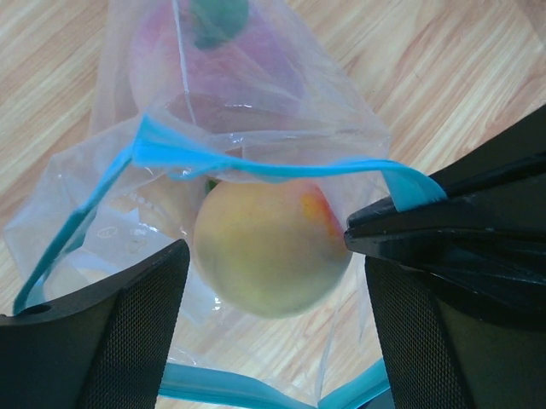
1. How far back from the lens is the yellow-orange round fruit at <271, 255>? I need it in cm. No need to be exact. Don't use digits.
thirteen centimetres
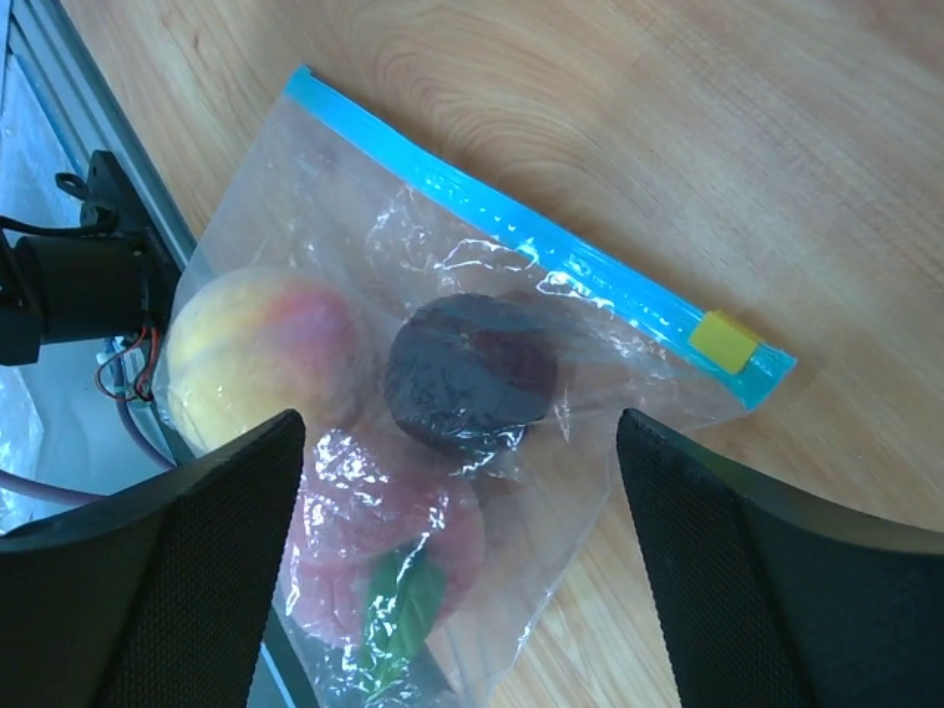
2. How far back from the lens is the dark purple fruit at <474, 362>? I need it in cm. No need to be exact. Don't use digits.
nineteen centimetres
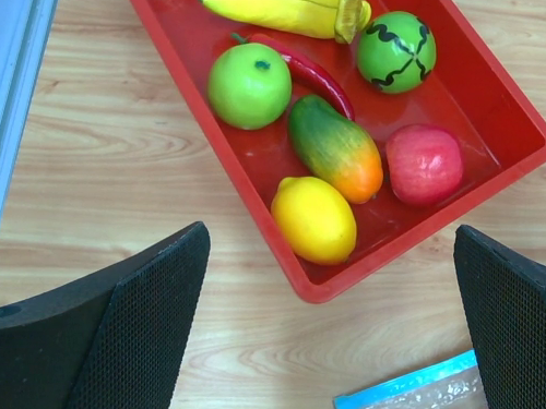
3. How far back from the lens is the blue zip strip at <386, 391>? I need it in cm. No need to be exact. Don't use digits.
thirty-eight centimetres
